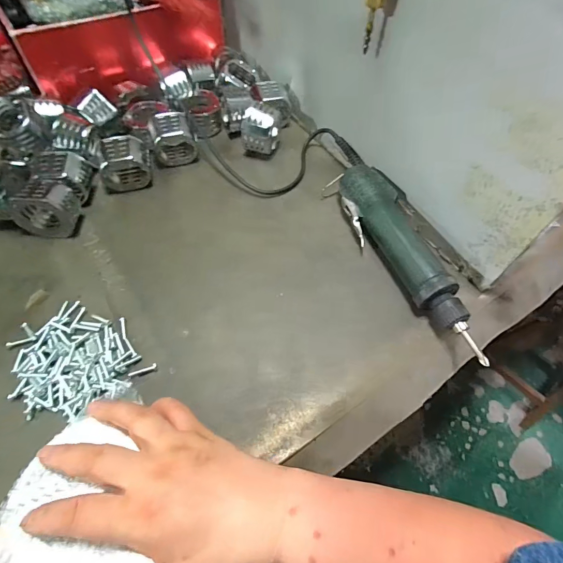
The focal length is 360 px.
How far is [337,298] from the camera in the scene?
36.1cm

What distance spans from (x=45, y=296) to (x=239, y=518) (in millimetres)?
279

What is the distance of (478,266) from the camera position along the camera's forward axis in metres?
0.364

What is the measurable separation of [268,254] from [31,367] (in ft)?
0.779

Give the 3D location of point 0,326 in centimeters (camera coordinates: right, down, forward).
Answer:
(-25.2, 4.1, 32.4)

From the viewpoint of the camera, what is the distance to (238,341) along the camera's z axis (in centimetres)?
33.1

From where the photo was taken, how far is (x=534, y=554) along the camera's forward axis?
19.2cm

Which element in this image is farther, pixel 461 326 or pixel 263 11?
pixel 263 11

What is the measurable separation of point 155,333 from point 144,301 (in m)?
0.040

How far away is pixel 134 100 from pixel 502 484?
126.2 centimetres

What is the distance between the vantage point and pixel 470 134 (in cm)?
30.1

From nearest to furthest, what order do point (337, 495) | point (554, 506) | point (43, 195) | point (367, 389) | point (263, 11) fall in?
1. point (337, 495)
2. point (367, 389)
3. point (43, 195)
4. point (263, 11)
5. point (554, 506)

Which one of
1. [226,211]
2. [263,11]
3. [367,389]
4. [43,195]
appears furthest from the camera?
[263,11]

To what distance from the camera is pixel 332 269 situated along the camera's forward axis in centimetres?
38.1

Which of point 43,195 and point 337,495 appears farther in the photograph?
point 43,195

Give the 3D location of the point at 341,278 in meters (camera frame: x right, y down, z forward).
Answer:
(0.063, -0.003, 0.375)

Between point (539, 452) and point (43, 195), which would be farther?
point (539, 452)

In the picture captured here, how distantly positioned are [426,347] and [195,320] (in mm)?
224

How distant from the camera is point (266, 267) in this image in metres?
0.381

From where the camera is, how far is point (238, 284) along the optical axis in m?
0.368

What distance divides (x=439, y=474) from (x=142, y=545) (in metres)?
1.019

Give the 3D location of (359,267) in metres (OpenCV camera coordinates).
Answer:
(0.084, -0.015, 0.383)

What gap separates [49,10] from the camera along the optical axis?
48.0 cm
